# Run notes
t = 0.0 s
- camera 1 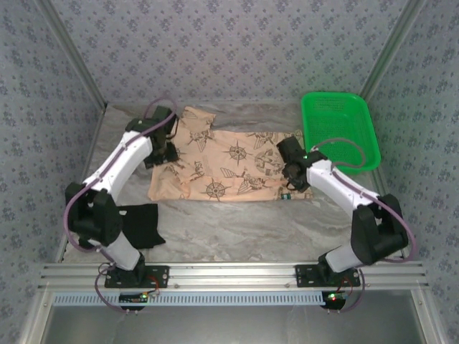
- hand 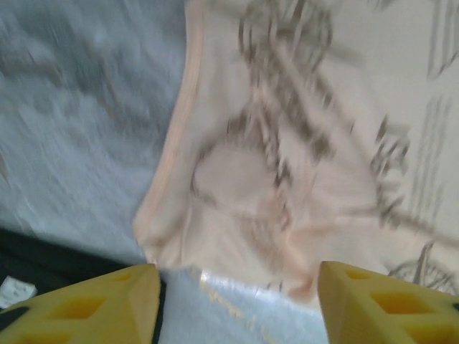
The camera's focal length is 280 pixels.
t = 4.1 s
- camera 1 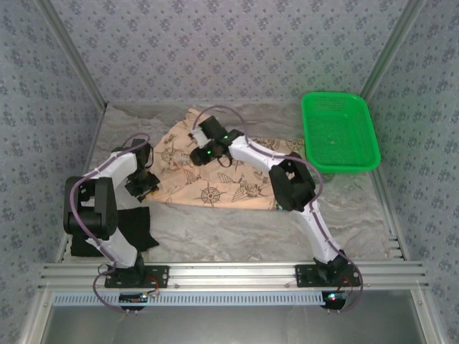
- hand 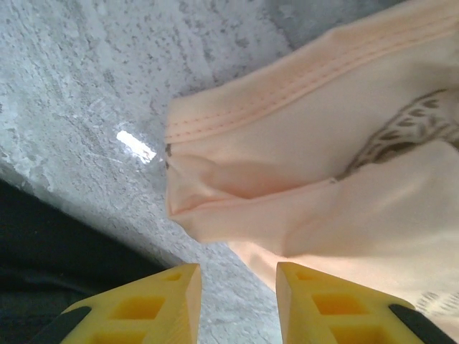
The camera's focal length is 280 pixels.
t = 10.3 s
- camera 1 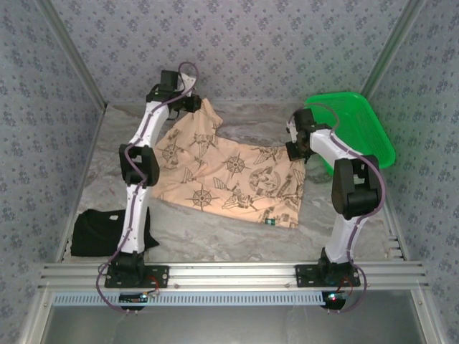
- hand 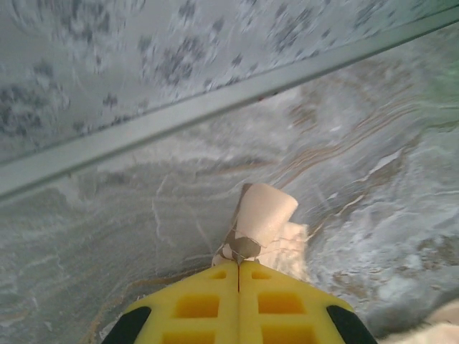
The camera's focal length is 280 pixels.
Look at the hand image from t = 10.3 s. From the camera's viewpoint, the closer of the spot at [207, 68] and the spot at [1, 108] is the spot at [1, 108].
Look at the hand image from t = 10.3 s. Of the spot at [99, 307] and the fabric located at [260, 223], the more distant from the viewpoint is the spot at [99, 307].
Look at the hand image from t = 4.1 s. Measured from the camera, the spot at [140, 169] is 10.1 cm away.
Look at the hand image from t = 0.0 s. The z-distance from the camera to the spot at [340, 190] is 23.2 cm.
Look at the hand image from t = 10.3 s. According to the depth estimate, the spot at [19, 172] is 18.9 cm from the camera.
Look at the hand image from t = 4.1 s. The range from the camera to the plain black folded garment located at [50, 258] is 10.1 cm.
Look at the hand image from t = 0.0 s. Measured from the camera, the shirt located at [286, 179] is 23.4 cm away.
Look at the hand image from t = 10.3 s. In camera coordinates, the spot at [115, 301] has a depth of 17.5 cm.
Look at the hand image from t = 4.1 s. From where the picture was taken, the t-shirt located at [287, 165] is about 9.2 cm away.
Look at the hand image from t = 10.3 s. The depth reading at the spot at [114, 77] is 18.7 cm.
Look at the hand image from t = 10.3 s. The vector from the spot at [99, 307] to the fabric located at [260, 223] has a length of 13.8 cm.
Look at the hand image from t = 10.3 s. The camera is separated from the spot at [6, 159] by 18.9 cm.
